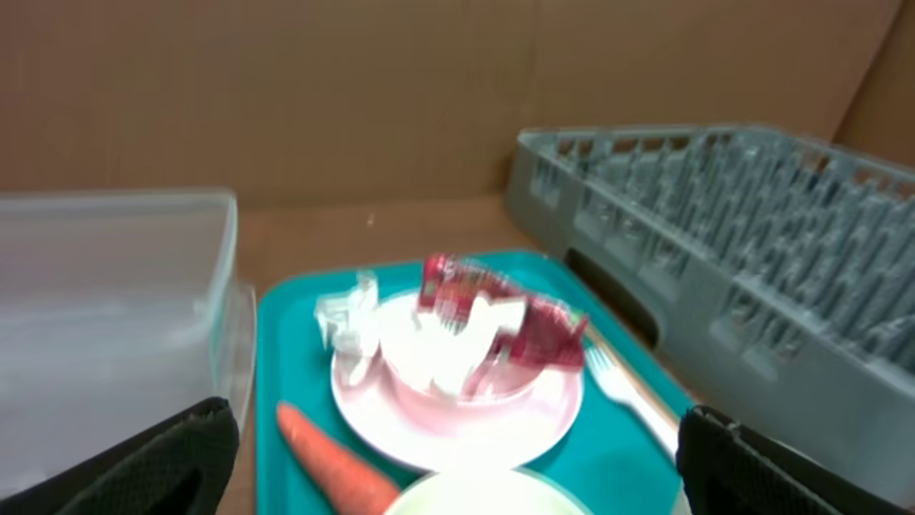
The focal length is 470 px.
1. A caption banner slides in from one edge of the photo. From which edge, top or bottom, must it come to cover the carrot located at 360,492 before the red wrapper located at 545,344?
Bottom
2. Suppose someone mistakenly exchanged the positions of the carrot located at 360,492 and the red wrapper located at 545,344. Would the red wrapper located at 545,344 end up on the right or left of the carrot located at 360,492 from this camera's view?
Left
